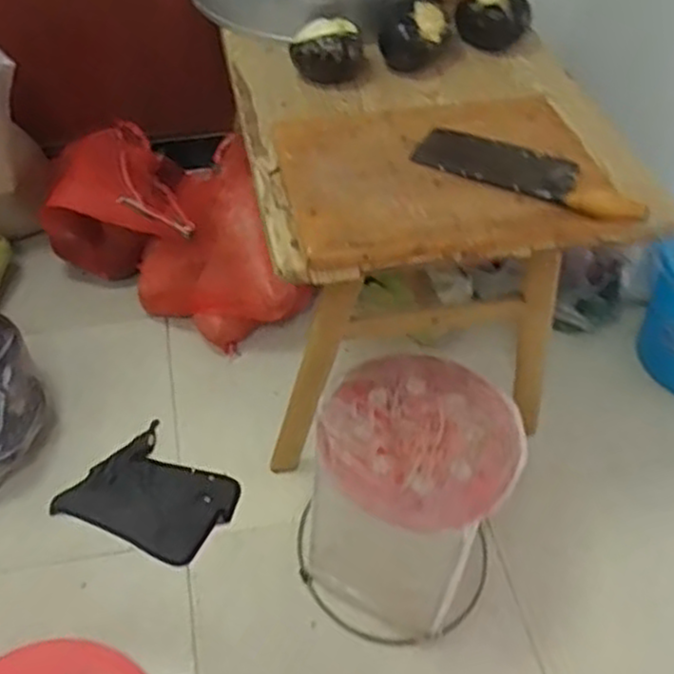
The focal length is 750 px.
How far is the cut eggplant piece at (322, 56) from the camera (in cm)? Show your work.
Edge pixels: (288, 52), (364, 52)
Actual size ≈ 13.4 cm
Size in the image = 364 − 288 = 76 px
Distance from the camera = focal length × actual size / size in the image = 750 × 13.4 / 76 = 132.2 cm
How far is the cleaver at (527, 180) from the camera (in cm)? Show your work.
Edge pixels: (418, 142), (646, 213)
Actual size ≈ 34.8 cm
Size in the image = √((646 − 418)² + (213 − 142)²) = 239 px
Distance from the camera = focal length × actual size / size in the image = 750 × 34.8 / 239 = 109.2 cm
